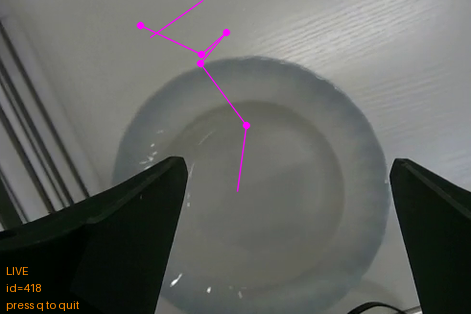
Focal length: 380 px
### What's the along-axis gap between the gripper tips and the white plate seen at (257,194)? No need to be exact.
I'd say 0.05 m.

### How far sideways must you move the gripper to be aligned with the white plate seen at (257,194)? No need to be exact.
Should be 0.02 m to the left.

